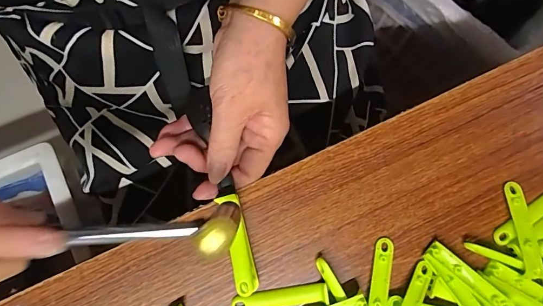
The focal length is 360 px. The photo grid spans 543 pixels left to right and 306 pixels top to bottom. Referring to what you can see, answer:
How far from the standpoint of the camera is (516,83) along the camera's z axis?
305 mm

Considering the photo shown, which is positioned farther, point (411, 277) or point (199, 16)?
point (199, 16)

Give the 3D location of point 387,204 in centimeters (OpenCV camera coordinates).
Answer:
(9.6, 4.2, 29.5)

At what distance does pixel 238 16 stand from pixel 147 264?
0.204m

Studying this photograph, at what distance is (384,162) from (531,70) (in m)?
0.154

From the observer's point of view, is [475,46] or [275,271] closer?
[275,271]

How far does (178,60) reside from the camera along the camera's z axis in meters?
0.322

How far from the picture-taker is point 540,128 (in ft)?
0.985

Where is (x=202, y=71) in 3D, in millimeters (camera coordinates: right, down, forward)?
(-66, -79, 358)

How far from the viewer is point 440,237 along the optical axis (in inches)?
11.51

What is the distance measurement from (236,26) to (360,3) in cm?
24.6

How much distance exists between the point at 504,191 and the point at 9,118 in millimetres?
1273

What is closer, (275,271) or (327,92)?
(275,271)

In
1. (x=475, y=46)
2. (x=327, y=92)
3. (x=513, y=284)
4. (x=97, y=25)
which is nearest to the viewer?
(x=513, y=284)

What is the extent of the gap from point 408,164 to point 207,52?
210mm

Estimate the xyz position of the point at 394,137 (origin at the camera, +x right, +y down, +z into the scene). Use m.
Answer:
(0.103, -0.013, 0.300)

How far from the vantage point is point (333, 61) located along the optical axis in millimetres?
430

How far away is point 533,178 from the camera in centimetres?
29.6

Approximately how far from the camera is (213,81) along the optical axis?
26.4 centimetres

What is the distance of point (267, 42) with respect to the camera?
0.855 ft

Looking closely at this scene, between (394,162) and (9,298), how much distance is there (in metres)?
0.325

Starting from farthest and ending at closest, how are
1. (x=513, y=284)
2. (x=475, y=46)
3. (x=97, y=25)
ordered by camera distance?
1. (x=475, y=46)
2. (x=97, y=25)
3. (x=513, y=284)

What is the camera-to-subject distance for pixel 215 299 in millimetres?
291
